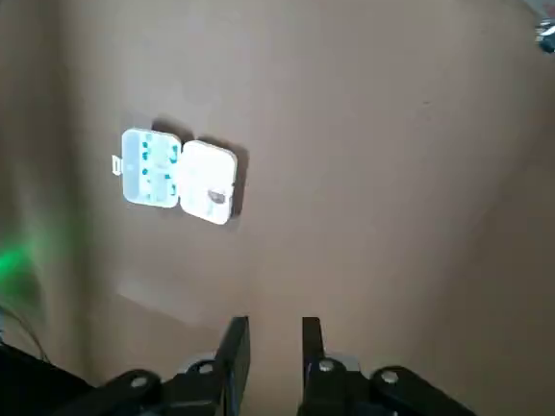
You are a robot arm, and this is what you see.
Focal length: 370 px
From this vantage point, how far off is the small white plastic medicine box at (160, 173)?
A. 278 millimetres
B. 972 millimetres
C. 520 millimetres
C
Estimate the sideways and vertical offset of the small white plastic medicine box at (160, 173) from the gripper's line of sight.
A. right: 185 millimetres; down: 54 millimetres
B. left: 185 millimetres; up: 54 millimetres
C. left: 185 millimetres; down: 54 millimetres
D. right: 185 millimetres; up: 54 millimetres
B
